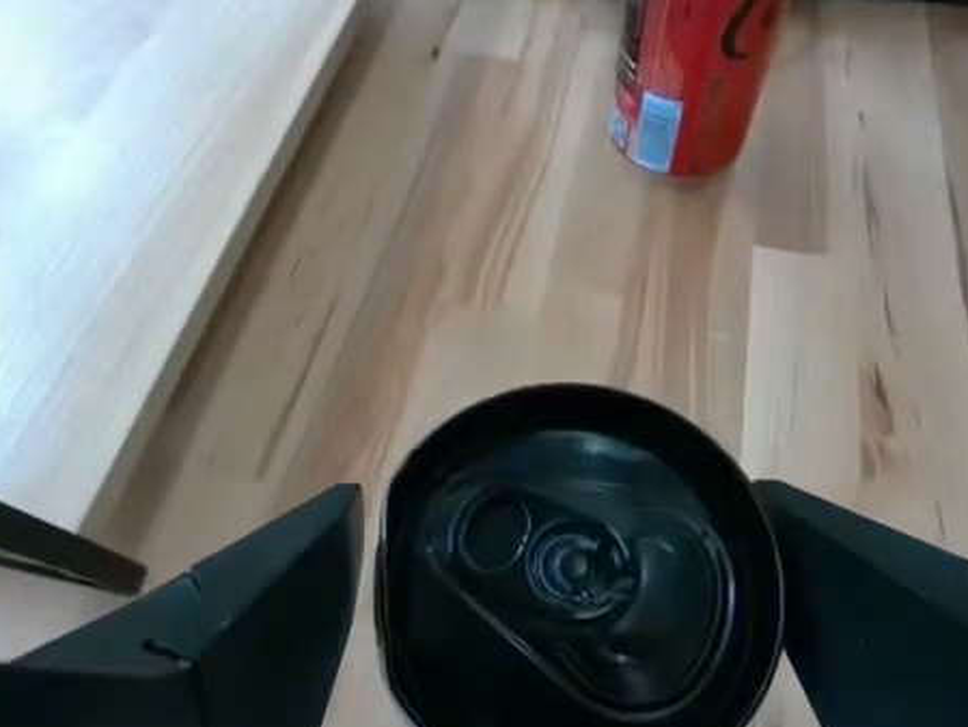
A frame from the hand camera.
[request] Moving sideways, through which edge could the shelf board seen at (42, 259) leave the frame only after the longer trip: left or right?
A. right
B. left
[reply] A. right
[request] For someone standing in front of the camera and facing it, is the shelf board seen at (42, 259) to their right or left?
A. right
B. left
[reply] A. right
